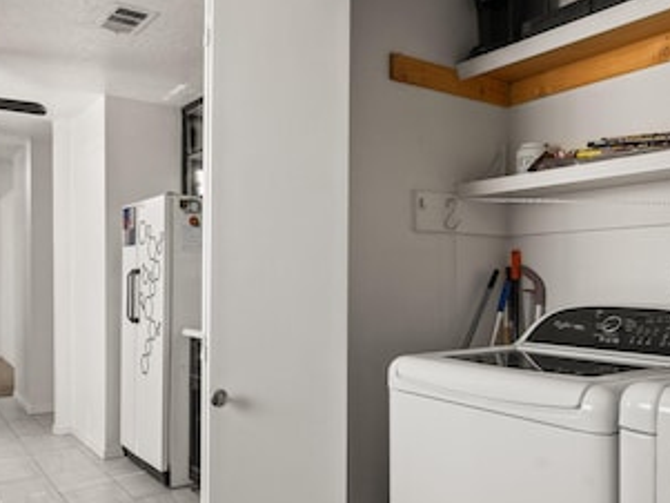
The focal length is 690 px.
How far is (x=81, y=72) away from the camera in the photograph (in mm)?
4208

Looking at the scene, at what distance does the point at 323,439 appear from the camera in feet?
6.29

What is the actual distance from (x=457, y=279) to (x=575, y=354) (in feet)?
1.98

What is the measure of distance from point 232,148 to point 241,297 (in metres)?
0.39

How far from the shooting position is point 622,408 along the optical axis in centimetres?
127

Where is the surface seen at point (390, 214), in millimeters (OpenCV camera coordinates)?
(184, -118, 2241)

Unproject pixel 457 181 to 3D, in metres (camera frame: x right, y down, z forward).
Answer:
(0.43, -0.24, 2.39)

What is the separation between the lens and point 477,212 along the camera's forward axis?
242 centimetres

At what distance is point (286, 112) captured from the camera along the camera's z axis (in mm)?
1872

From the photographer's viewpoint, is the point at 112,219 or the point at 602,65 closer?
the point at 602,65

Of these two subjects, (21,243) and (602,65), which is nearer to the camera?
(602,65)

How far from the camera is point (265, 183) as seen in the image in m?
1.85

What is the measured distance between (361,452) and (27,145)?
5.07 metres

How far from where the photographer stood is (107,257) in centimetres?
470

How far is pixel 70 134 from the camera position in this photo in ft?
17.6

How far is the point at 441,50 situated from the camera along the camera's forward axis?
2383 millimetres

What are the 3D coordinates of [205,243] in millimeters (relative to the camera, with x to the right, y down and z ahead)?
(-334, -18, 1809)

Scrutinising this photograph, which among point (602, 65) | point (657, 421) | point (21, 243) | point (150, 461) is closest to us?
point (657, 421)

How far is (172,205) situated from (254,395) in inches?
95.4

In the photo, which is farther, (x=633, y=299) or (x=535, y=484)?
(x=633, y=299)

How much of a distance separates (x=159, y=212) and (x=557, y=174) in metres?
2.69

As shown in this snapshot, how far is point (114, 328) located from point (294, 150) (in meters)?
3.24

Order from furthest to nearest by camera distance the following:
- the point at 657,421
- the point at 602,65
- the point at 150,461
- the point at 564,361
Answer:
1. the point at 150,461
2. the point at 602,65
3. the point at 564,361
4. the point at 657,421
